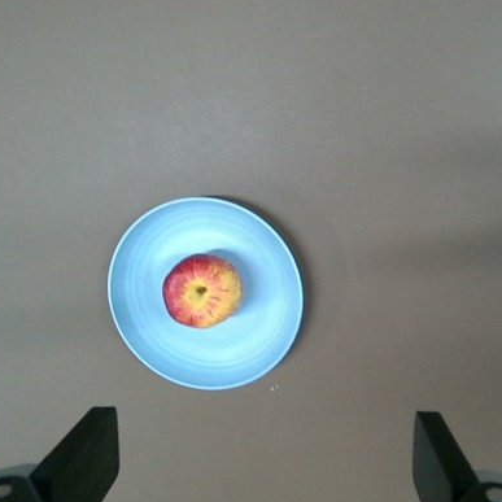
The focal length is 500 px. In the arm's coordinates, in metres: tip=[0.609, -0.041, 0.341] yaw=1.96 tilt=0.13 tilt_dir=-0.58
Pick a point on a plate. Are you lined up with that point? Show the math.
Plate: at (230, 354)
Going straight down, the gripper lands at: (325, 257)
Offset right in the image ≈ -0.100 m
Offset up in the image ≈ -0.103 m
Image right, in the arm's axes = (cos(yaw), sin(yaw)) = (cos(1.96), sin(1.96)) = (-0.379, 0.925)
Image up, in the arm's axes = (-sin(yaw), cos(yaw)) = (-0.925, -0.379)
Move = offset right · image right + offset up · image up = -0.100 · (-0.379, 0.925) + (-0.103) · (-0.925, -0.379) = (0.133, -0.053) m
Goal = tip + move = (0.609, -0.041) + (0.133, -0.053) = (0.742, -0.094) m
Length of the move = √(0.133² + (-0.053)²) = 0.143 m
Lined up (within 0.02 m)? 0.143 ≥ 0.02, so no
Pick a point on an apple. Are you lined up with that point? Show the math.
Apple: at (204, 287)
Going straight down, the gripper lands at: (325, 257)
Offset right in the image ≈ -0.110 m
Offset up in the image ≈ -0.020 m
Image right, in the arm's axes = (cos(yaw), sin(yaw)) = (cos(1.96), sin(1.96)) = (-0.379, 0.925)
Image up, in the arm's axes = (-sin(yaw), cos(yaw)) = (-0.925, -0.379)
Move = offset right · image right + offset up · image up = -0.110 · (-0.379, 0.925) + (-0.020) · (-0.925, -0.379) = (0.060, -0.094) m
Goal = tip + move = (0.609, -0.041) + (0.060, -0.094) = (0.669, -0.135) m
Length of the move = √(0.060² + (-0.094)²) = 0.112 m
Lined up (within 0.02 m)? 0.112 ≥ 0.02, so no
